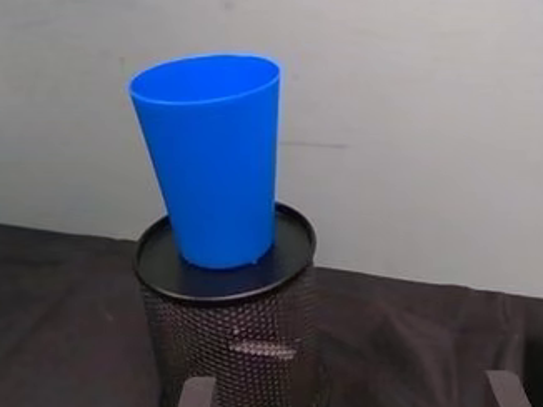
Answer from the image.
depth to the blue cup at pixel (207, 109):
9.6 in
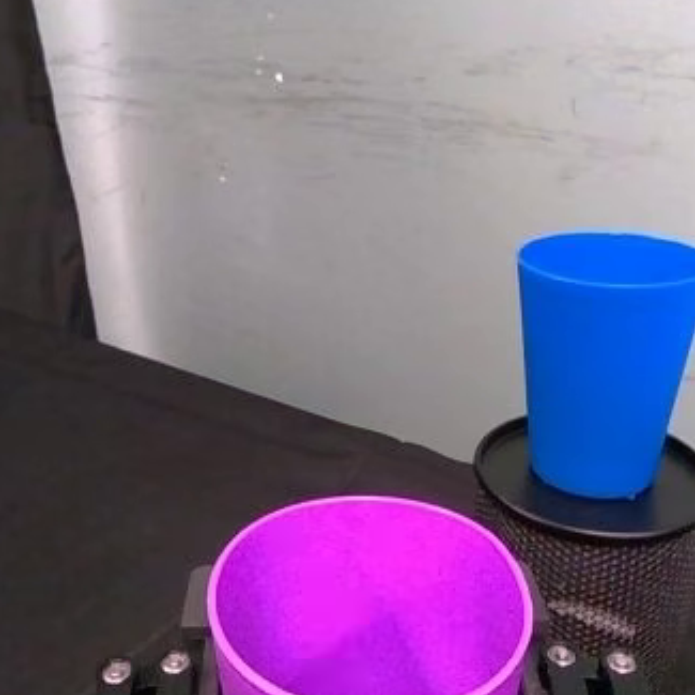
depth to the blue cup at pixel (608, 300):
10.2 in
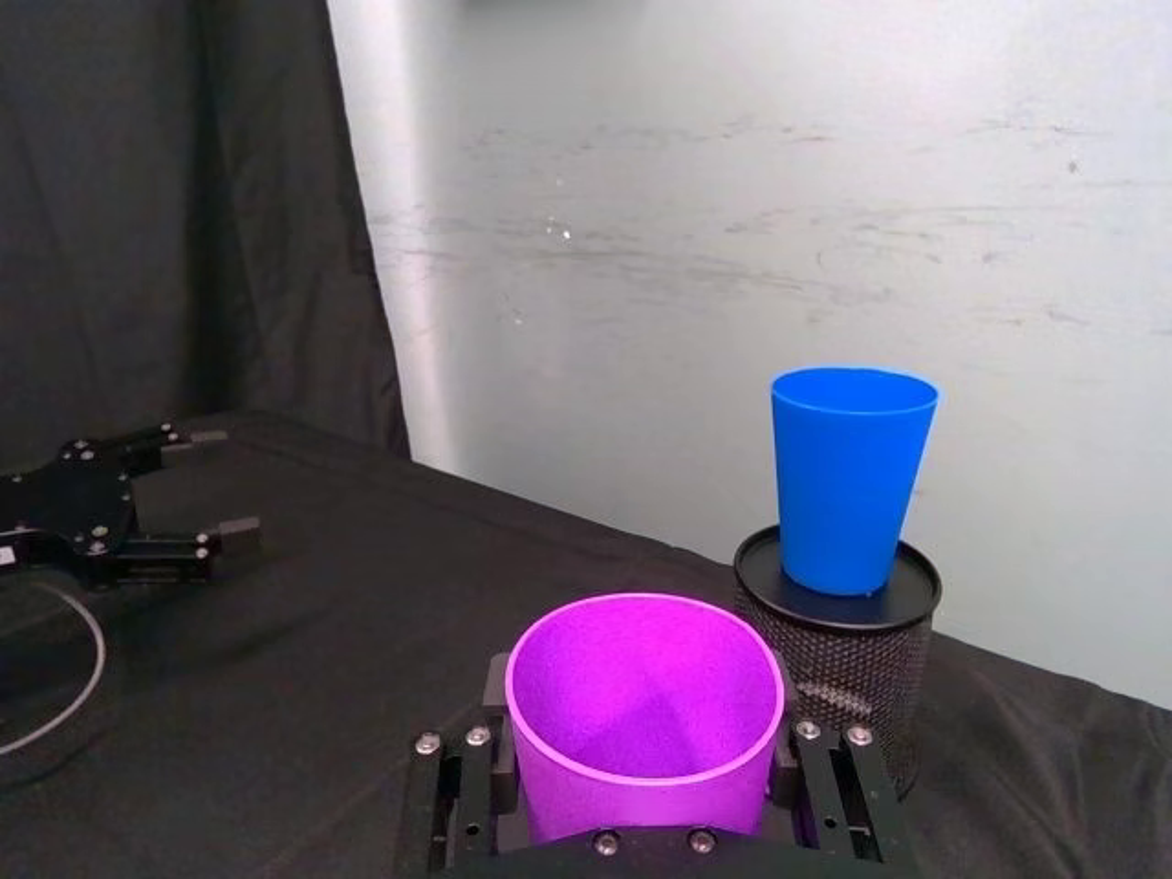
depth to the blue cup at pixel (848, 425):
10.2 in
